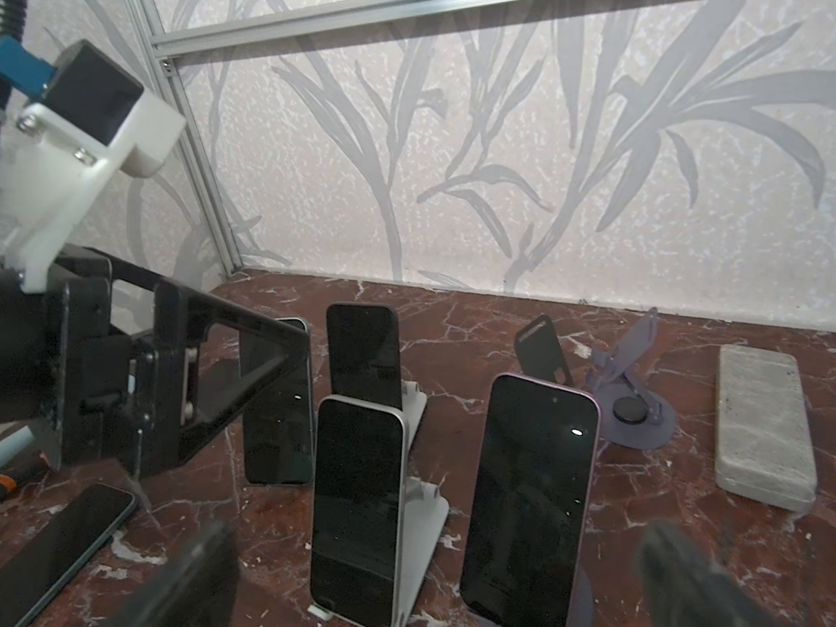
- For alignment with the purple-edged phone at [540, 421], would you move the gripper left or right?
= right
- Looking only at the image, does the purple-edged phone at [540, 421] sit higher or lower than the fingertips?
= higher
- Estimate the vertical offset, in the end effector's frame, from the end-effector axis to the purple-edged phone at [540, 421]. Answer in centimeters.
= down by 11.3
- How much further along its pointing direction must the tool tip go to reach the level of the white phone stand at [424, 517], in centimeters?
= 20.4
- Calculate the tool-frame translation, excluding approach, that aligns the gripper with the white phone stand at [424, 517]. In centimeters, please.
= left by 1.1 and down by 25.8
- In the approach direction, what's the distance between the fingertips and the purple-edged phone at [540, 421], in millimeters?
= 156
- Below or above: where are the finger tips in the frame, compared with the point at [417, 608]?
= above
